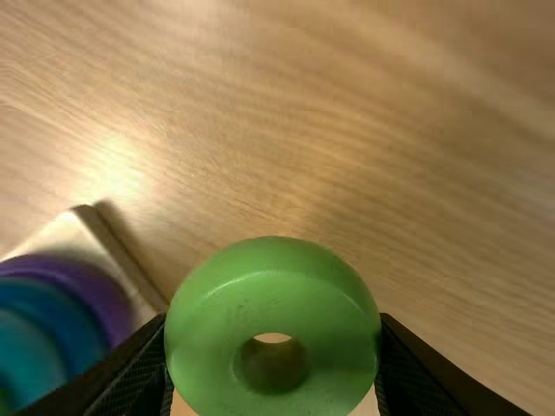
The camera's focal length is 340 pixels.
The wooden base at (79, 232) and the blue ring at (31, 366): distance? 65 mm
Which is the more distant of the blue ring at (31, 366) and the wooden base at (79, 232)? The wooden base
